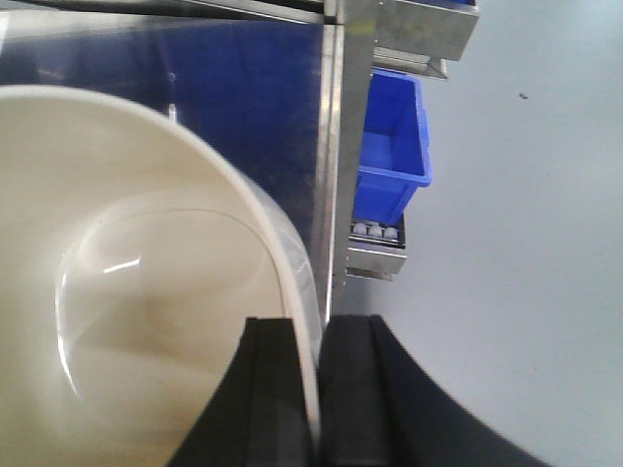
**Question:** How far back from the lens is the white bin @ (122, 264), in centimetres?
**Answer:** About 18.4 centimetres

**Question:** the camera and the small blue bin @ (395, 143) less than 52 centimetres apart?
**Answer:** No

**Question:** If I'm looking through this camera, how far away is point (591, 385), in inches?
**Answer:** About 45.3 inches

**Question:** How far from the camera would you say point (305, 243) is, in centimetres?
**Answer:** About 36.9 centimetres

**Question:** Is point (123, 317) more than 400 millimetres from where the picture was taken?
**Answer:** No

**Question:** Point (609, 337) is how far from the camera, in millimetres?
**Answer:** About 1233 millimetres

